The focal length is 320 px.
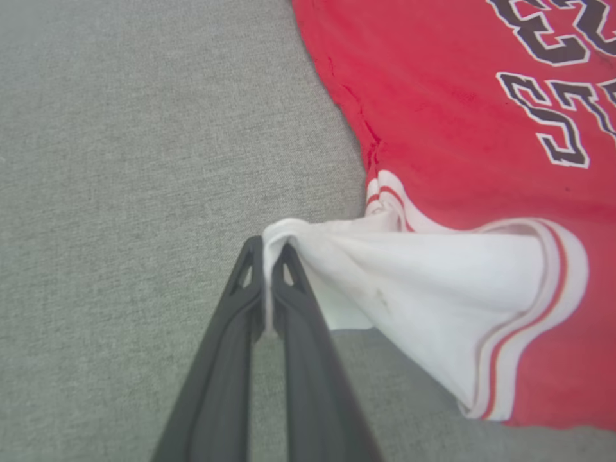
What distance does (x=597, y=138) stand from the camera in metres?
0.177

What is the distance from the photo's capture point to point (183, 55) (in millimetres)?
202

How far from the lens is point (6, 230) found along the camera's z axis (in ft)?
0.487

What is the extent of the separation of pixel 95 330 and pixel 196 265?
52 mm

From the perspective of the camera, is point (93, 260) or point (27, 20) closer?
point (93, 260)

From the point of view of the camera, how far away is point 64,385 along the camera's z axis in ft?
0.408

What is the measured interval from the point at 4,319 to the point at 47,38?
0.223 m

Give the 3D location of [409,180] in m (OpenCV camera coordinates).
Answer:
(0.050, -0.025, 0.158)

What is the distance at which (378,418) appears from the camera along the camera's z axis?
13.0cm

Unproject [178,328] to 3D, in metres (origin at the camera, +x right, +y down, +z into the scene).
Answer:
(-0.057, 0.043, 0.134)

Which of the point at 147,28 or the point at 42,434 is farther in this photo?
the point at 147,28

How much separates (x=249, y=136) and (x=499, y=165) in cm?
13.3

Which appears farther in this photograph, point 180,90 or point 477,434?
point 180,90

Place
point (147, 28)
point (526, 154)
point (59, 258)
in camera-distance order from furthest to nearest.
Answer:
1. point (147, 28)
2. point (526, 154)
3. point (59, 258)

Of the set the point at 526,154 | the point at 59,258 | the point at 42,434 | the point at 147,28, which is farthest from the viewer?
the point at 147,28

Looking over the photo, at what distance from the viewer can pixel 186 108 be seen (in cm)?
18.0

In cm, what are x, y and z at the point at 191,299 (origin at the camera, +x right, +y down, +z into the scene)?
(-5.3, 3.1, 13.9)

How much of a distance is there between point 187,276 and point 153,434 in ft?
0.212

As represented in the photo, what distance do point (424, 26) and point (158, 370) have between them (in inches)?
10.11

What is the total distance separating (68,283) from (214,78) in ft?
0.470

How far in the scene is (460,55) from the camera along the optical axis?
0.200m

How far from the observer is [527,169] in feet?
0.548

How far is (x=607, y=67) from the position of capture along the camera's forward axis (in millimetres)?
200
